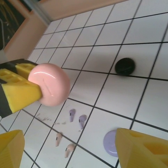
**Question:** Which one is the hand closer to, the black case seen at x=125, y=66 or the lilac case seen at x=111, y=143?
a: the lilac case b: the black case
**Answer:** a

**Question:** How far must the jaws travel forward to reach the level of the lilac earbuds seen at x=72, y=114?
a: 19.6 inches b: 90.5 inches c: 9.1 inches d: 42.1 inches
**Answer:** c

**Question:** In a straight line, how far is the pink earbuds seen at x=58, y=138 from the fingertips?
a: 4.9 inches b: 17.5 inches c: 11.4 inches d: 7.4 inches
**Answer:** c

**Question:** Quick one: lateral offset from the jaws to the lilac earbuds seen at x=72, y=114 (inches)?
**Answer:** Right by 0.5 inches

